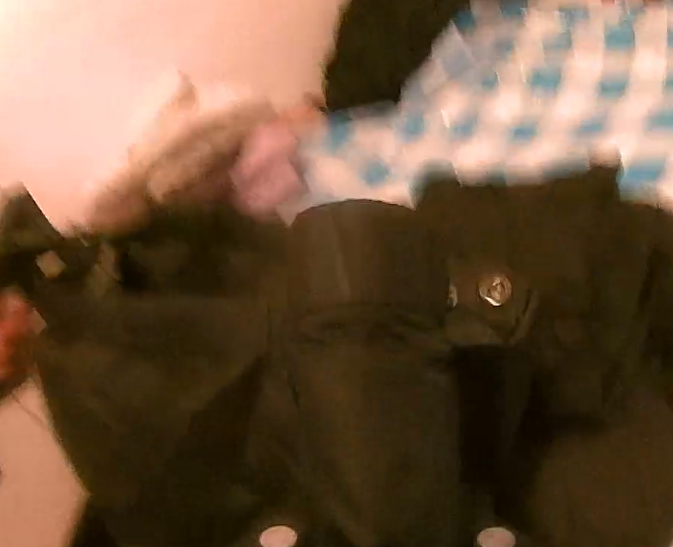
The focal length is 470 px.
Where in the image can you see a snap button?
[495, 287]

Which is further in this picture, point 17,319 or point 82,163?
point 82,163

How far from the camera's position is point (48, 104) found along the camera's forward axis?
32.83 inches

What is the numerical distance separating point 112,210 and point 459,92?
23.89 inches

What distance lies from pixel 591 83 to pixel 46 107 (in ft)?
3.381

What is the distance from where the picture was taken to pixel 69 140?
86.8 centimetres

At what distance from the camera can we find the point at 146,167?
2.172 feet

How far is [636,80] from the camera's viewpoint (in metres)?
0.528

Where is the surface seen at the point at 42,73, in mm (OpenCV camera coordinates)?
(-650, -456, 817)

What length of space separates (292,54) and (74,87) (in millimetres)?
514

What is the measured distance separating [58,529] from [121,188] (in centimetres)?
86.7

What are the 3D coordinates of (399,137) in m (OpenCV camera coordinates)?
(0.108, -0.246, 0.817)

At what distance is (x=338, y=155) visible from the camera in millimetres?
807

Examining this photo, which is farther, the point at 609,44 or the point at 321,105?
the point at 321,105

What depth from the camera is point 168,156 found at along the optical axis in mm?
676

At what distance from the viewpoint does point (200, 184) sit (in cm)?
68.2

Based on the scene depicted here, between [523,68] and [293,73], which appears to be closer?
[523,68]

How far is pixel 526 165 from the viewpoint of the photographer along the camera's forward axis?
0.548 meters
